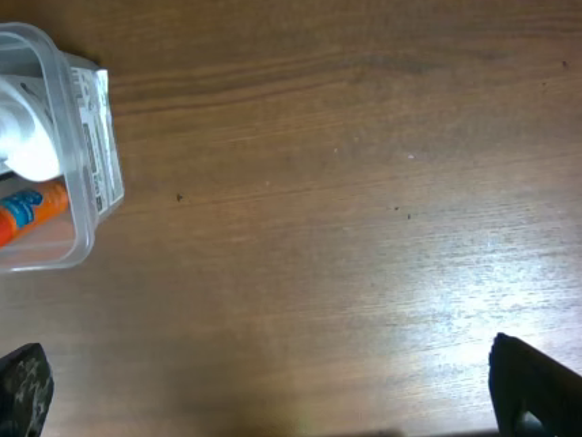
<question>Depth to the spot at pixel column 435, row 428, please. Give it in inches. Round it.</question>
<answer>~16 inches</answer>
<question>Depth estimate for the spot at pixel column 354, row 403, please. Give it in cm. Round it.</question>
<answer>~39 centimetres</answer>
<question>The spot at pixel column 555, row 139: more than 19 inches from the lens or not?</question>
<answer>No</answer>
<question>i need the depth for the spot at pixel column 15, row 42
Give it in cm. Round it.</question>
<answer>~21 centimetres</answer>
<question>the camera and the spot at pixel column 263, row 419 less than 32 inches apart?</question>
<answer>Yes</answer>
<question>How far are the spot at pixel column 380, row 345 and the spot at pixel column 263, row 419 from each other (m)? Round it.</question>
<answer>~0.12 metres</answer>
